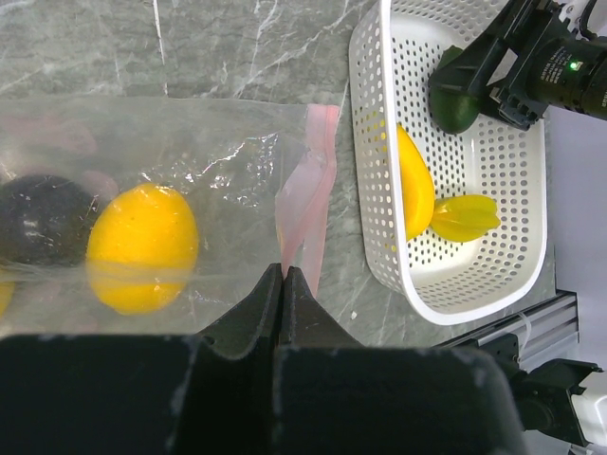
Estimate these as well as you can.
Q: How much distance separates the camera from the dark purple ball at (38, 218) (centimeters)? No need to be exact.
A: Somewhere near 27 centimeters.
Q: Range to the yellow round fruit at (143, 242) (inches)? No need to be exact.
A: Somewhere near 10 inches.
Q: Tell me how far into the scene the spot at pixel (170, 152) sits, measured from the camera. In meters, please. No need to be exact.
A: Roughly 0.31 meters from the viewpoint.
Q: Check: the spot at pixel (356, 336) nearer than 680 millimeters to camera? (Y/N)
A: Y
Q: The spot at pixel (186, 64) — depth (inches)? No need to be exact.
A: 12 inches, roughly.
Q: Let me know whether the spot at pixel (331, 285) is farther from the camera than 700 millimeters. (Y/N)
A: N
